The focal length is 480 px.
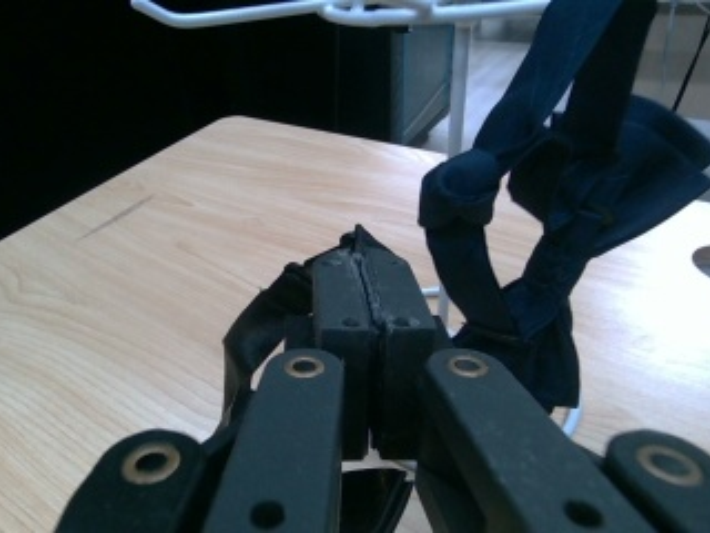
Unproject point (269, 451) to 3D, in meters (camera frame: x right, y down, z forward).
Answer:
(-0.010, 0.021, 0.055)

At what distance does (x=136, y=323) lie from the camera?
329 mm

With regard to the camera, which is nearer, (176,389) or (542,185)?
(542,185)

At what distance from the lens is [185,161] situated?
0.529 meters

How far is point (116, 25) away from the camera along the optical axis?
3.372 feet

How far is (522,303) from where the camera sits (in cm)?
17.6

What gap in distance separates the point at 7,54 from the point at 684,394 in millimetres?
1095

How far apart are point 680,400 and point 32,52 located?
43.69 inches

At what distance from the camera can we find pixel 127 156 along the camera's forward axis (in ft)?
3.763

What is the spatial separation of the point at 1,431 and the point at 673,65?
1488mm

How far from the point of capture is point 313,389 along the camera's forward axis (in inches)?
2.60

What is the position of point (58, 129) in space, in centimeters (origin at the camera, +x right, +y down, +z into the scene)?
(-62.4, -28.8, 96.5)

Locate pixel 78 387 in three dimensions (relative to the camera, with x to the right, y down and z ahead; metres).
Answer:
(-0.172, 0.075, 0.286)

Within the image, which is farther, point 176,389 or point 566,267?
point 176,389

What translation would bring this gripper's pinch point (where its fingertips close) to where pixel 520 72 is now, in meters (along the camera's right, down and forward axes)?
(0.041, -0.057, 0.011)

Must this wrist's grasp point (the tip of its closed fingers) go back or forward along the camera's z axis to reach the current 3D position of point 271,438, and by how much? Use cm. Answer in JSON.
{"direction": "back", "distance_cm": 5.6}

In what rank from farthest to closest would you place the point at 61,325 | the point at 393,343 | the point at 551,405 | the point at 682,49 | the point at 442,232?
the point at 682,49 > the point at 61,325 > the point at 551,405 > the point at 442,232 > the point at 393,343

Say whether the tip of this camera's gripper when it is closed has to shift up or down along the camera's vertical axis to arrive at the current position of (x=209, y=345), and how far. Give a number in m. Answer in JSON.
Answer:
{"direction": "down", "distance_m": 0.043}

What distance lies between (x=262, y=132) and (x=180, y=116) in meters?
0.835

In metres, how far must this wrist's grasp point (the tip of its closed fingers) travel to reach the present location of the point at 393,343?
0.035

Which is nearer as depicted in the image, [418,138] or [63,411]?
[63,411]

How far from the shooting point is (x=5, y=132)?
0.868 meters

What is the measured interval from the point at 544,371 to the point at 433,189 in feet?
0.300

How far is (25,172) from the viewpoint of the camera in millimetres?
923

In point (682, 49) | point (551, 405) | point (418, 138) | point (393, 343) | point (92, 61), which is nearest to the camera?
point (393, 343)

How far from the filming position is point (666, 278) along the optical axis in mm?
344
